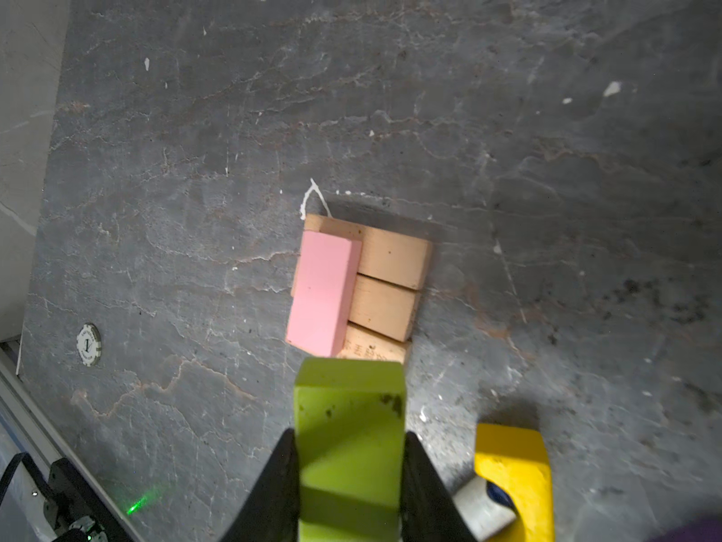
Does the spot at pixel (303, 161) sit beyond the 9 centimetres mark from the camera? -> Yes
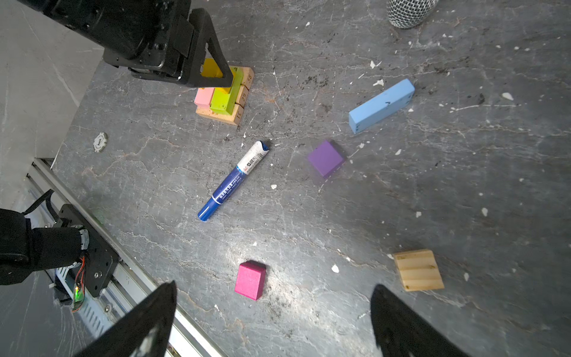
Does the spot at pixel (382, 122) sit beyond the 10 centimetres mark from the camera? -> Yes
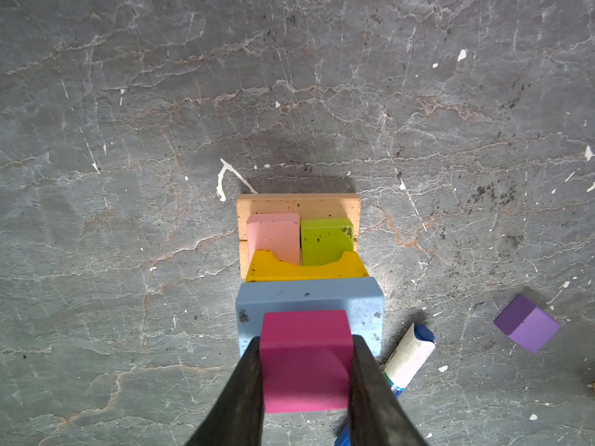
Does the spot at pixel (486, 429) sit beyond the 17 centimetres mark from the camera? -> Yes
